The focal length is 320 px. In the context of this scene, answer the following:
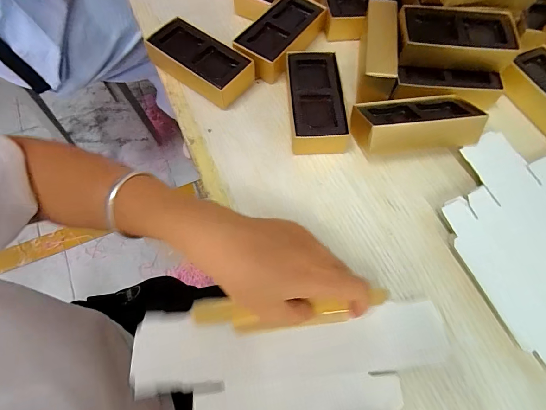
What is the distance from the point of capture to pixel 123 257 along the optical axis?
3.413 ft

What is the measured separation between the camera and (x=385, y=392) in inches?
9.78

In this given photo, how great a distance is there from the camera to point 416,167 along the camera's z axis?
1.099 ft

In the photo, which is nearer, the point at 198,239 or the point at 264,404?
the point at 198,239

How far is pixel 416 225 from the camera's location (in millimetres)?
310

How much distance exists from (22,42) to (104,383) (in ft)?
2.207

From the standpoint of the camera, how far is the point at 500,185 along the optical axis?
0.311 meters

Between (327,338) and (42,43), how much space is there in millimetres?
739

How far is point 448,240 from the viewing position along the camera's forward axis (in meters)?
0.303

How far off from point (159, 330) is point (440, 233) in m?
0.267

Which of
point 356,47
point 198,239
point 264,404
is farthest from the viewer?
point 356,47

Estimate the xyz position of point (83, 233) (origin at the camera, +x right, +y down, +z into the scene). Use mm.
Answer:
(-626, 94, 1059)

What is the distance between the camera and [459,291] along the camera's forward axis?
28.2cm

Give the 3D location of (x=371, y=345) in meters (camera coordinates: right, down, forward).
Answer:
(0.080, 0.115, 0.263)

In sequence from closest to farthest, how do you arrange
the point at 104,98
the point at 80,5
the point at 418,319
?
the point at 418,319
the point at 80,5
the point at 104,98

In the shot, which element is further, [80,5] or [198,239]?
[80,5]

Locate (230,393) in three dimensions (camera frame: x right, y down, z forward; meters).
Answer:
(-0.033, 0.143, 0.245)

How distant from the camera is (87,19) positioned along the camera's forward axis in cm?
63.1

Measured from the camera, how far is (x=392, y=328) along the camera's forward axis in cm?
26.7

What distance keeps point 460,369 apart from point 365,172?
0.189 metres

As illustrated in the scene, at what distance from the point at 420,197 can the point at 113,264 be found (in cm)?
99.5

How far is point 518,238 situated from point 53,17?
0.821 meters

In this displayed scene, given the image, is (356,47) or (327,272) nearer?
(327,272)
